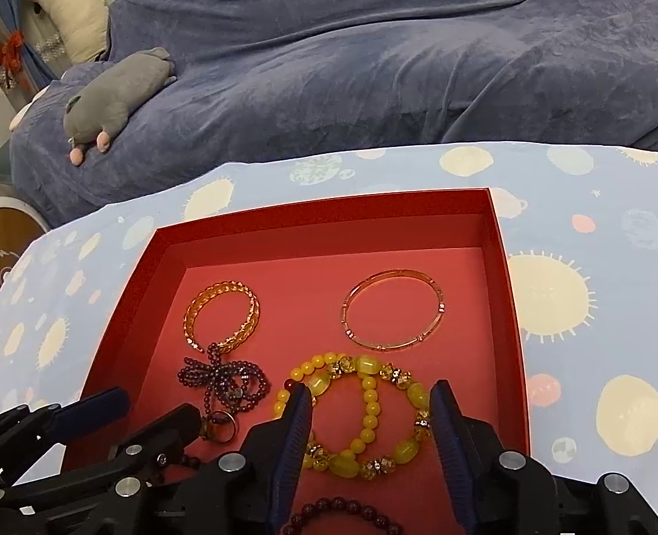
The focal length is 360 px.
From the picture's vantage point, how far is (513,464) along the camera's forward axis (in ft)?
0.217

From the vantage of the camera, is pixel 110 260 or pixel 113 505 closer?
pixel 113 505

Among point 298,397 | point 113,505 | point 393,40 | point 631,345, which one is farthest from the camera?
point 393,40

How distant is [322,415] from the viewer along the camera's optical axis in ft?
0.591

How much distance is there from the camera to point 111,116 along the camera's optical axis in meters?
0.824

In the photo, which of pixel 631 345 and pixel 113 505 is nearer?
pixel 113 505

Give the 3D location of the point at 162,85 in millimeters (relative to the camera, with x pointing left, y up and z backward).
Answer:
(568, 615, -1006)

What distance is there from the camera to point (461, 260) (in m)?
0.218

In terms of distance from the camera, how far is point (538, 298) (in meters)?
0.188

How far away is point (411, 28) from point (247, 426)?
2.955 feet

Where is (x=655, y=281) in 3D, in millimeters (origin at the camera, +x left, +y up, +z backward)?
(-215, -2, -166)

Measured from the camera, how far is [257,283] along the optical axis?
0.256 m

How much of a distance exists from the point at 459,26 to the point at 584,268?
0.810 m

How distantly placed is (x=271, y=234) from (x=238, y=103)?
616 mm

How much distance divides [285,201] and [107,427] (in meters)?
0.229

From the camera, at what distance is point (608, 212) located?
0.698 feet

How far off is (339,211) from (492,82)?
1.904ft

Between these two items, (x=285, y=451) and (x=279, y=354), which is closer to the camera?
(x=285, y=451)

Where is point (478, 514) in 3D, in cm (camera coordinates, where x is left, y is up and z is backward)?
(-3.0, -5.1, -5.7)

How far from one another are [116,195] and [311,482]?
3.245 feet

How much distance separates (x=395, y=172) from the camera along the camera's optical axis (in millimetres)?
299

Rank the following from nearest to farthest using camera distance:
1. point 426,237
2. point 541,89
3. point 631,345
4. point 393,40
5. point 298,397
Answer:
1. point 298,397
2. point 631,345
3. point 426,237
4. point 541,89
5. point 393,40

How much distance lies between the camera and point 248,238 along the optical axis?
0.831ft
